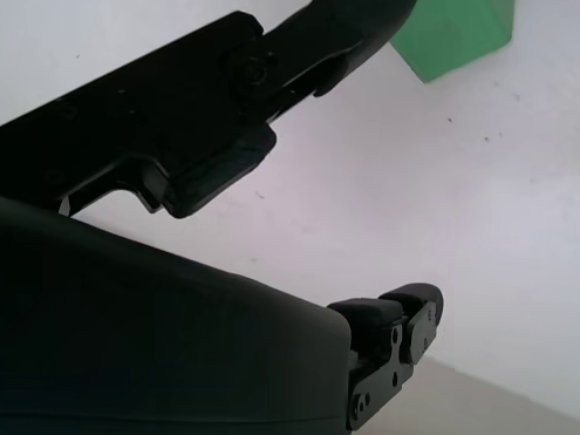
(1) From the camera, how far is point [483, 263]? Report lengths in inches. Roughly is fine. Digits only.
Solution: 17
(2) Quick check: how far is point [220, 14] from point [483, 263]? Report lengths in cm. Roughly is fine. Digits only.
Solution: 32
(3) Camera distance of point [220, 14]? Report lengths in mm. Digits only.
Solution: 304
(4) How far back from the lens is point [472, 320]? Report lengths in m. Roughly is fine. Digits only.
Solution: 0.55
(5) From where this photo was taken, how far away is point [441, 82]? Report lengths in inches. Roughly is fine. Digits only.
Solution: 11
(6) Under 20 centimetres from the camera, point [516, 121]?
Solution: No
